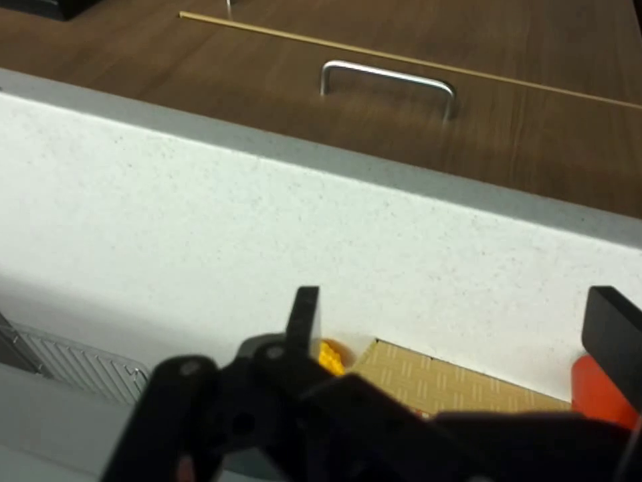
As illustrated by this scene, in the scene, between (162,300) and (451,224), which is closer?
(451,224)

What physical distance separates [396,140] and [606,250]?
0.17 meters

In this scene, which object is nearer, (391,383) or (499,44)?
(391,383)

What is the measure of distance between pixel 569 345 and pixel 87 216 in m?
0.40

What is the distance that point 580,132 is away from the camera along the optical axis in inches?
14.83

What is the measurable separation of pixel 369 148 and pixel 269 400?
27.5cm

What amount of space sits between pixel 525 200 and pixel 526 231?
2.1 centimetres

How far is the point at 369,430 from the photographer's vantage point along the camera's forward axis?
0.275 feet

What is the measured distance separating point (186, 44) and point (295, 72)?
0.356ft

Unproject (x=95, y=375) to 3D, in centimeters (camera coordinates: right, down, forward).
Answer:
(-32.9, 19.8, 74.5)

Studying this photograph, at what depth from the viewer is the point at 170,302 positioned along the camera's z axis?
1.643 feet

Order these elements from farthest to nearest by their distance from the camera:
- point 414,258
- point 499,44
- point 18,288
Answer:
point 18,288
point 499,44
point 414,258

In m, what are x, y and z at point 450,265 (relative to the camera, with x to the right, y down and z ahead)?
(0.088, 0.017, 0.329)

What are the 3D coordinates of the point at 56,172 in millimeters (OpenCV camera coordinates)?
(-206, -54, 399)

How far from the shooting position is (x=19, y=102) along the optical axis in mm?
355

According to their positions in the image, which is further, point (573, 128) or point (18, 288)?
point (18, 288)

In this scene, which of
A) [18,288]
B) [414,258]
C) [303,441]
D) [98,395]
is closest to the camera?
[303,441]

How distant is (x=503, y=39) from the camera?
476 mm

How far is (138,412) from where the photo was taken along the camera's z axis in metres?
0.10

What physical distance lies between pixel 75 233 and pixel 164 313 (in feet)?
0.39

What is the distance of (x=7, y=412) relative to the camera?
2.757 feet

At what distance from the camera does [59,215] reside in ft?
1.46

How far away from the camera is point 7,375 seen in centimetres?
86.7
